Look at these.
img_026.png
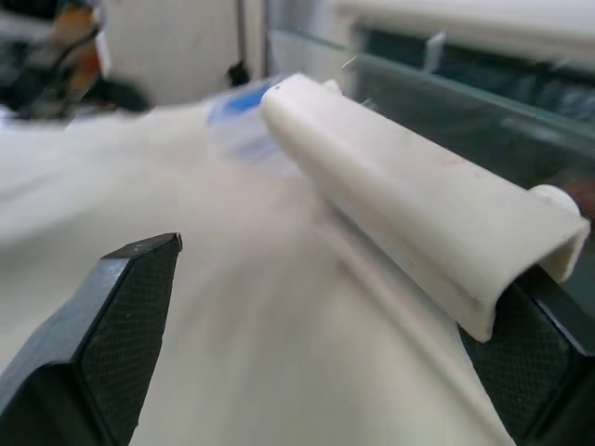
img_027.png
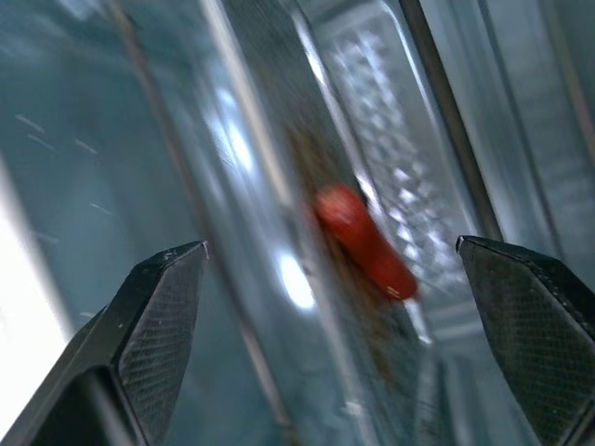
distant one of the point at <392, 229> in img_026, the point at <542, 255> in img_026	the point at <392, 229> in img_026
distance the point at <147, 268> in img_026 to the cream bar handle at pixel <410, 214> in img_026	2.4 inches
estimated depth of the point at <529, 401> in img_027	2.8 inches
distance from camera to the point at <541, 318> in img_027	2.7 inches
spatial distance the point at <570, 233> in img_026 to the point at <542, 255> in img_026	0.3 inches
